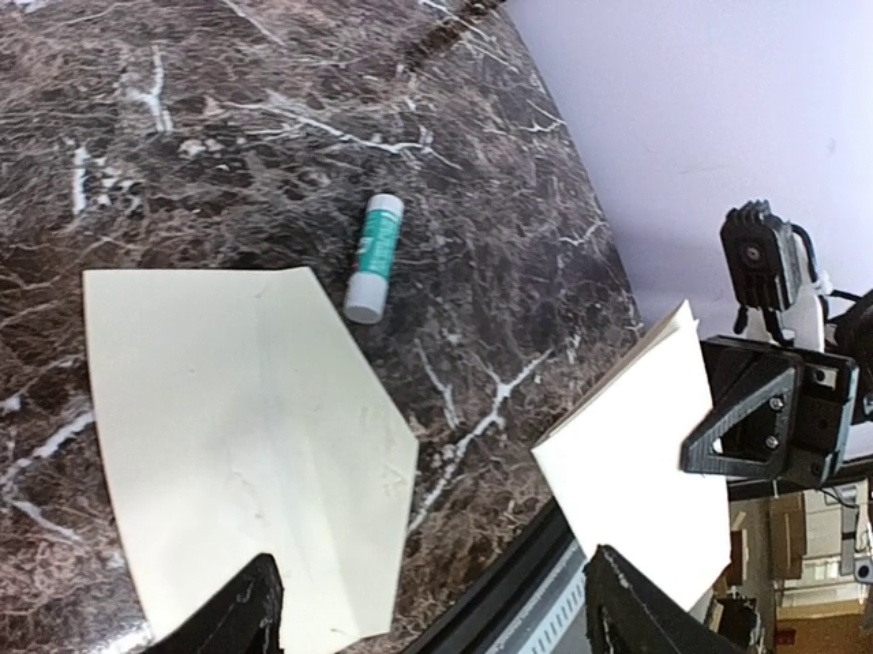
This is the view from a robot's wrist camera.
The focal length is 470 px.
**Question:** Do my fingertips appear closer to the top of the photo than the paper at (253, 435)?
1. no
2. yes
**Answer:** 1. no

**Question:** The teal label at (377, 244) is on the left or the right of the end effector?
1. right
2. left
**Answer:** 2. left

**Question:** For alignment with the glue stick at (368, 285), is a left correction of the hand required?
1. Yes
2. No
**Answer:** 1. Yes

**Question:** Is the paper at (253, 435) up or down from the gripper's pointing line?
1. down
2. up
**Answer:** 1. down

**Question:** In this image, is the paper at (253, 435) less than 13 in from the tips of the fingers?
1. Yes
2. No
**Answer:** 1. Yes

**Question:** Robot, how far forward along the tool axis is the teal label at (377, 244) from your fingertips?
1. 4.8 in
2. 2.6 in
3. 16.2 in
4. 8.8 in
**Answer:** 4. 8.8 in

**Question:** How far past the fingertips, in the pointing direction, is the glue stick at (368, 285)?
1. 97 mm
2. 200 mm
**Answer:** 2. 200 mm

